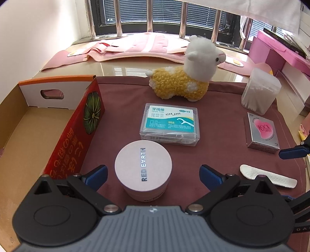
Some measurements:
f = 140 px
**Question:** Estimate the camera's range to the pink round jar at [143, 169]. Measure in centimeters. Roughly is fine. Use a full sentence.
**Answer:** The distance between the lens and the pink round jar at [143, 169] is 13 centimeters.

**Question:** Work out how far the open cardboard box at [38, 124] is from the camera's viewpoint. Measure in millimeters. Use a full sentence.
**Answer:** From where the picture was taken, the open cardboard box at [38, 124] is about 218 millimeters away.

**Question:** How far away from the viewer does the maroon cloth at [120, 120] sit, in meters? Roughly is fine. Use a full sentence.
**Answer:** The maroon cloth at [120, 120] sits 0.22 meters from the camera.

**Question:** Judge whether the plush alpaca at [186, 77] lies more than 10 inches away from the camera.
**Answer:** No.

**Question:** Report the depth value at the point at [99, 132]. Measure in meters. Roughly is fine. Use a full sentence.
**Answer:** The depth of the point at [99, 132] is 0.21 meters.

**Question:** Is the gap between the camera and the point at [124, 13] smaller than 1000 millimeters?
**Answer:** Yes.

